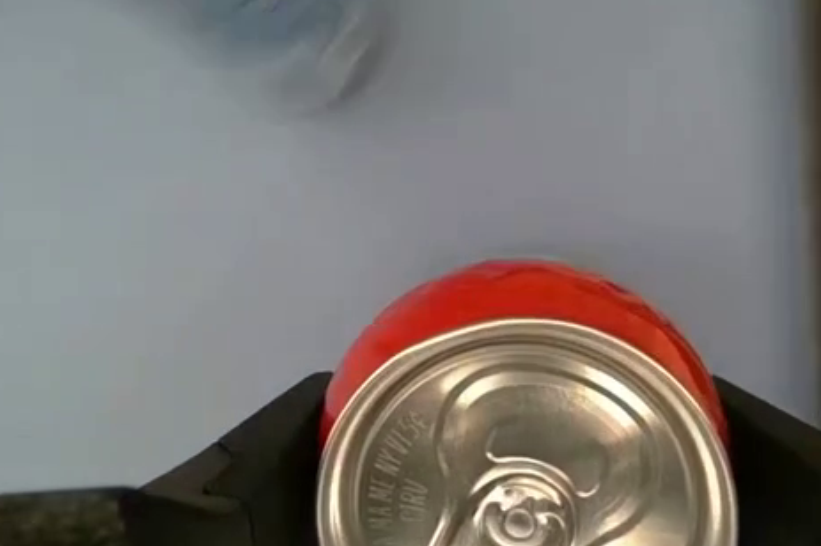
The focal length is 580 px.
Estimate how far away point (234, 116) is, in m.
0.19
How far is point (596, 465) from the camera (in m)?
0.09
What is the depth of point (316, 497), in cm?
8.3
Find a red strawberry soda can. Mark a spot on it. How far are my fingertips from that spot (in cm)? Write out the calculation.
Where the fingertips would meet: pixel (522, 403), depth ~ 10.9 cm
Red strawberry soda can: pixel (531, 500), depth ~ 8.7 cm
Forward = object depth - fingertip depth = 8.7 - 10.9 = -2.2 cm
Right of the fingertips ~ -0.1 cm
Down from the fingertips ~ 1.1 cm
Total distance = sqrt(forward**2 + right**2 + down**2) = sqrt((-2.2)**2 + (-0.1)**2 + 1.1**2) = 2.5 cm
